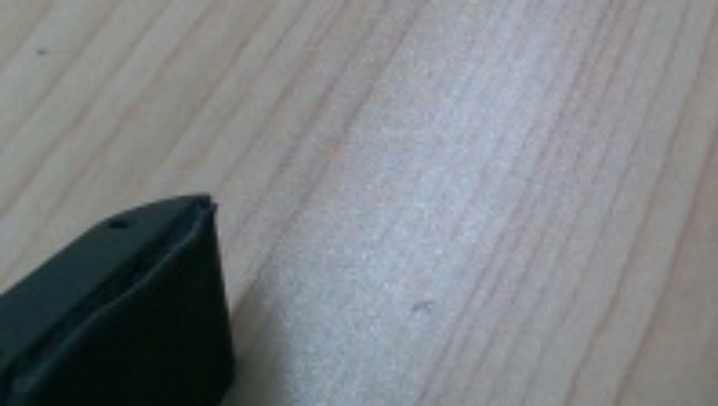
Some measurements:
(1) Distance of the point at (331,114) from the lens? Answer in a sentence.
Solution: The distance between the lens and the point at (331,114) is 11.8 centimetres.
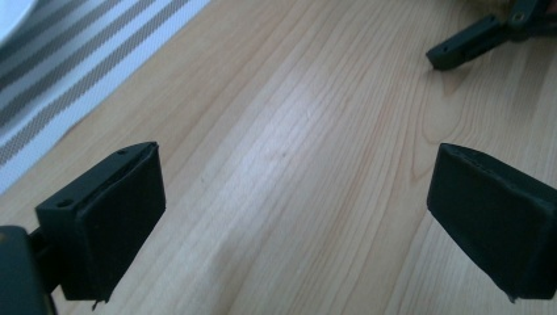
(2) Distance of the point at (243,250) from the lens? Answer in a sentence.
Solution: The distance between the lens and the point at (243,250) is 14.7 centimetres.
